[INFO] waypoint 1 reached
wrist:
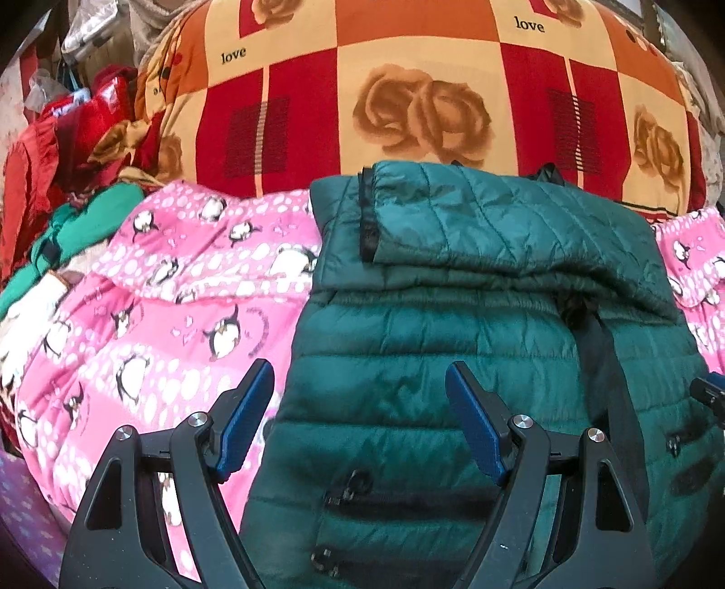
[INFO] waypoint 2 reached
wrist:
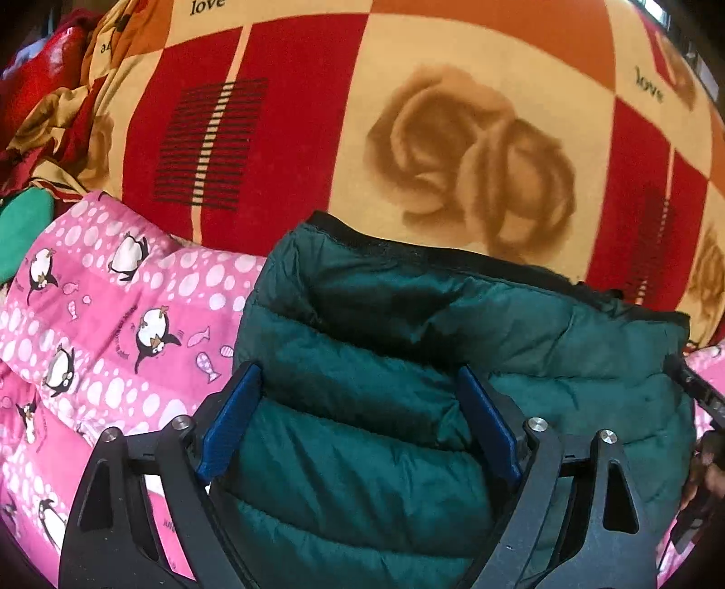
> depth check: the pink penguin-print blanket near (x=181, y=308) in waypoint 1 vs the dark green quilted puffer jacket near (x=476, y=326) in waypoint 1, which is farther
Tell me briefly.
The pink penguin-print blanket sits farther back.
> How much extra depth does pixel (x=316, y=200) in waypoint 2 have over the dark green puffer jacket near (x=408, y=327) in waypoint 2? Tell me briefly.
About 10.2cm.
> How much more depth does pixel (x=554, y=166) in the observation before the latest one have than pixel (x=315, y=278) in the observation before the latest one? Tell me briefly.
Close to 8.6cm.
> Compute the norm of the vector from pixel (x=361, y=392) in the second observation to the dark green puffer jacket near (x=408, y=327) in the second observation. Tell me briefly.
My estimate is 3.5cm.
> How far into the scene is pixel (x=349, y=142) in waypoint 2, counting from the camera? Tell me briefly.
That's 20.4cm.
